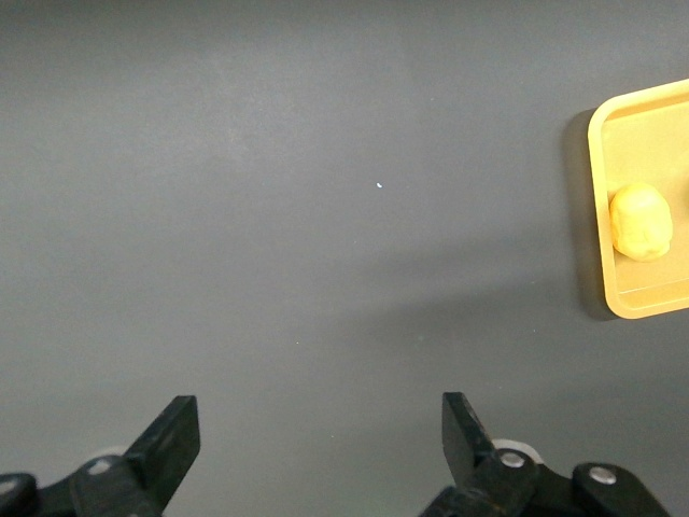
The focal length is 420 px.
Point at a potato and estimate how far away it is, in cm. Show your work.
Pixel: (642, 221)
Edges: (638, 183), (645, 261)
Apparent size = sqrt((645 - 638)^2 + (261 - 183)^2) = 78 px
Real size: about 9.1 cm
Distance from the camera = focal length * real size / apparent size = 420 * 9.1 / 78 = 49.0 cm
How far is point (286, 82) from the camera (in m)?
0.479
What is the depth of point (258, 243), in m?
0.518
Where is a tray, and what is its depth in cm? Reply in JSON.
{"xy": [604, 120], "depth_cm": 46.9}
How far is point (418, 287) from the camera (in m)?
0.530
